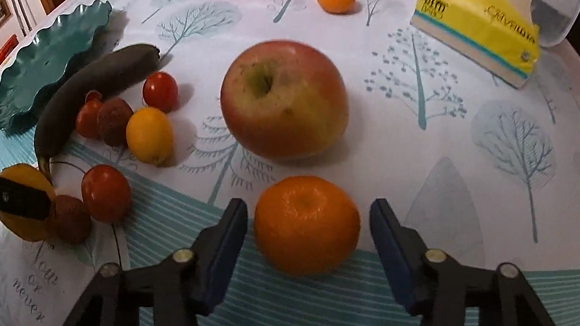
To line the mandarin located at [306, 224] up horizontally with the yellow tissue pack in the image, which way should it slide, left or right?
Right.
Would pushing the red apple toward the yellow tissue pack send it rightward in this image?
Yes.
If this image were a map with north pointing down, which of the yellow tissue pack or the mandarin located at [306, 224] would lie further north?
The mandarin.
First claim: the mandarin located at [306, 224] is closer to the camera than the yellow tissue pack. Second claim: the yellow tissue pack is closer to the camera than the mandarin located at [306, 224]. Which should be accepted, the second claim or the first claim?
The first claim.
